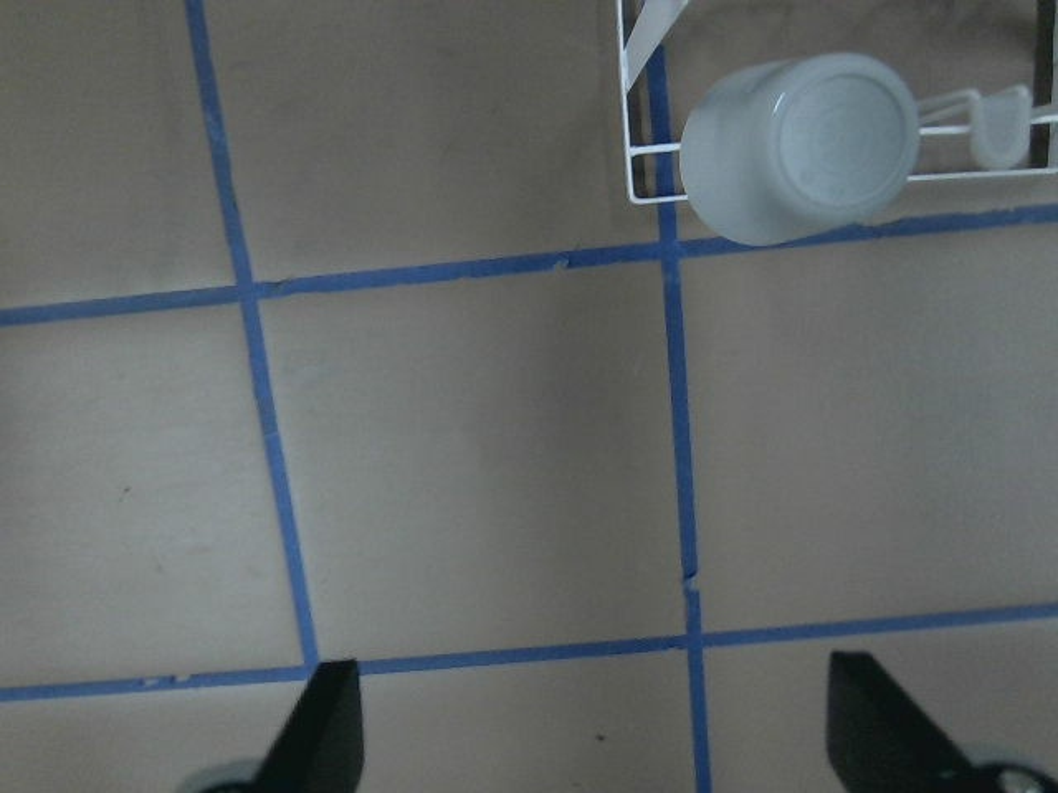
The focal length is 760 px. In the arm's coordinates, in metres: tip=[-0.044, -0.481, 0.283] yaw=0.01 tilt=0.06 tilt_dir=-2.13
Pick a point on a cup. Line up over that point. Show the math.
Cup: at (799, 147)
Spot straight below the gripper: (570, 426)
Gap right in the picture ≈ 0.075 m
Gap up in the picture ≈ 0.126 m
Picture right, in the arm's axes = (cos(yaw), sin(yaw)) = (cos(0.01), sin(0.01)) = (1.000, 0.010)
Picture up, in the arm's axes = (-sin(yaw), cos(yaw)) = (-0.010, 1.000)
Move = gap right · picture right + gap up · picture up = 0.075 · (1.000, 0.010) + 0.126 · (-0.010, 1.000) = (0.074, 0.127) m
New position = tip + move = (-0.044, -0.481) + (0.074, 0.127) = (0.030, -0.354) m
Length of the move = √(0.074² + 0.127²) = 0.147 m
Already lined up (within 0.02 m)? 0.147 ≥ 0.02, so no
